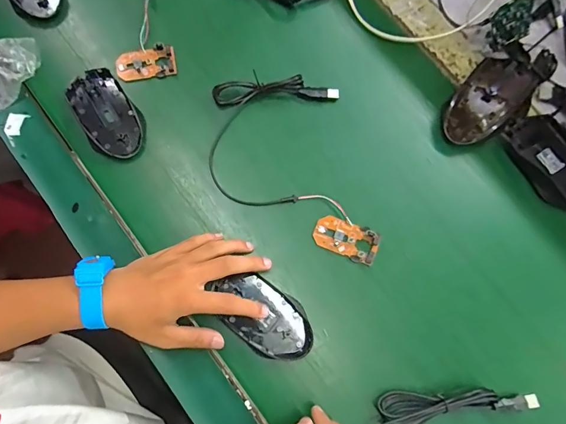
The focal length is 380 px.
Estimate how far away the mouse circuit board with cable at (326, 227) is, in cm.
41.5
